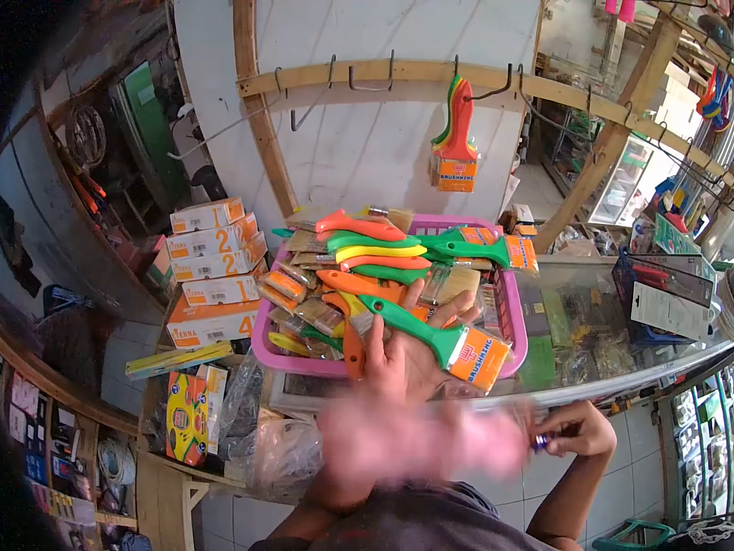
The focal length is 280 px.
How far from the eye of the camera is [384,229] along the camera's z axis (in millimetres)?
395

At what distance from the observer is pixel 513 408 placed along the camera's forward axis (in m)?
0.270

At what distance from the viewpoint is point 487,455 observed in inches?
8.70

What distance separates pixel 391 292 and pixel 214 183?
620mm

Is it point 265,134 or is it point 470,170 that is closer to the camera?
point 470,170

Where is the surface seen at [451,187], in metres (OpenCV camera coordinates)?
(0.137, -0.148, 0.440)

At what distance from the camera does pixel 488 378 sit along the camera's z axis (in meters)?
0.295

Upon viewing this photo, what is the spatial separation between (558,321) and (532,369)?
0.174 metres

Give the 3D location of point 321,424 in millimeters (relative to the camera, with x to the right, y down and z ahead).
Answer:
(-43, 128, 220)

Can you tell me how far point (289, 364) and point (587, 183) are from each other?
0.714 metres

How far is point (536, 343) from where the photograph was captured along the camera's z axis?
0.625 m

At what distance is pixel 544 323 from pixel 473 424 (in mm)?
562

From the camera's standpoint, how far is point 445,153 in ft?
1.283

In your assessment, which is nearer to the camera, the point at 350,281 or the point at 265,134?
the point at 350,281

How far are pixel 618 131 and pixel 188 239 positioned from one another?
0.996 metres

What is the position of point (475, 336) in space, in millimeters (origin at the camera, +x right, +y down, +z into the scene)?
(126, 73, 309)

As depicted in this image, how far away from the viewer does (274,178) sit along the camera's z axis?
0.591m

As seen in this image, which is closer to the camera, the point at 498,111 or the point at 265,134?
the point at 498,111

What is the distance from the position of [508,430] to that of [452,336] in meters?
0.128

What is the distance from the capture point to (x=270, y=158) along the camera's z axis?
1.791ft

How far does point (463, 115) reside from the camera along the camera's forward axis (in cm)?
33.5
